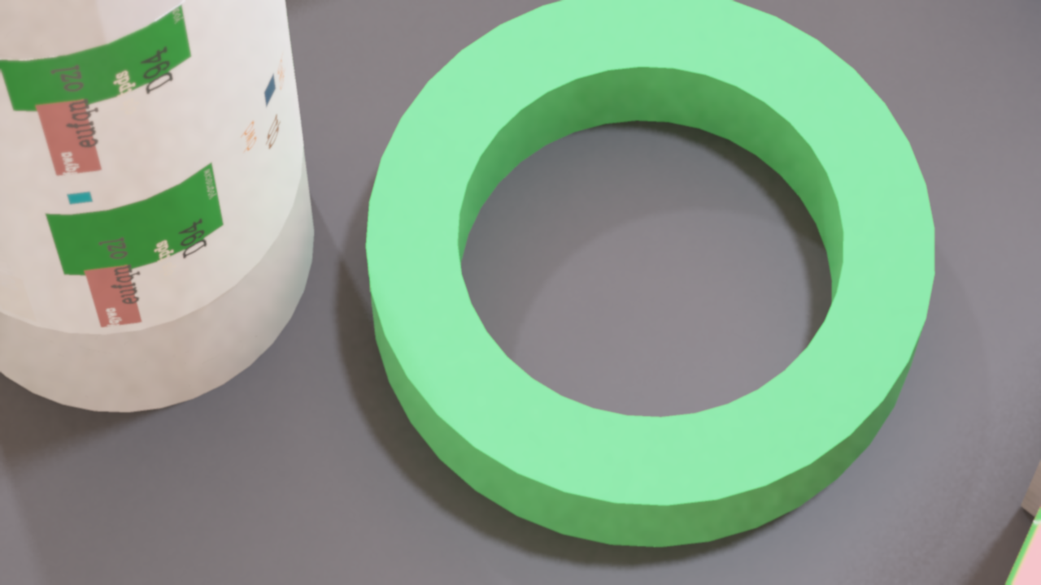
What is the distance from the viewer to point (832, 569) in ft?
2.05

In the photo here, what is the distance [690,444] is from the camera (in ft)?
2.00

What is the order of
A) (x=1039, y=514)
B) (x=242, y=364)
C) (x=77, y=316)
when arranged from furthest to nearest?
(x=242, y=364) > (x=77, y=316) > (x=1039, y=514)

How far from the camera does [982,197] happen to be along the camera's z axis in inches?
25.88

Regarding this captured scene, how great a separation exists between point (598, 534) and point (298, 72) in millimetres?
121

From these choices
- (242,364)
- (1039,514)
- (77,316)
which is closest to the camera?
(1039,514)

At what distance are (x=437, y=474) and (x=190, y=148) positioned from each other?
11.3 centimetres

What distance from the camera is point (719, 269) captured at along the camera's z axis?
651 mm

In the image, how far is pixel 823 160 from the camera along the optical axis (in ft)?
2.08

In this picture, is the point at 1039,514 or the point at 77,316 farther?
the point at 77,316

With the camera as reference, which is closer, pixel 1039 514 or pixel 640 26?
pixel 1039 514

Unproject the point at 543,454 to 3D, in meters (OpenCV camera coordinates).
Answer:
(0.004, 0.031, 0.608)

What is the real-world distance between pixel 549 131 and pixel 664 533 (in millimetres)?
91

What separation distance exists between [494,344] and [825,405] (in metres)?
0.07

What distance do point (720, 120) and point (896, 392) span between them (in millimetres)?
70

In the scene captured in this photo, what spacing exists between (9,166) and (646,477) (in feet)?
0.47

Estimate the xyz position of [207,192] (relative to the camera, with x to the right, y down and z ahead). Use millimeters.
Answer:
(-55, -18, 565)

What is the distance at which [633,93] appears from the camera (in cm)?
65.3

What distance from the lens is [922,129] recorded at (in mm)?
664

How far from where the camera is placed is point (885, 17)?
67.4 cm

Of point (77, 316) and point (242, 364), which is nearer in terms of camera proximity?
point (77, 316)

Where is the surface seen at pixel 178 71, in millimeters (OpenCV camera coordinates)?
(-56, -36, 522)

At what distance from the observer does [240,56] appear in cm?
53.8
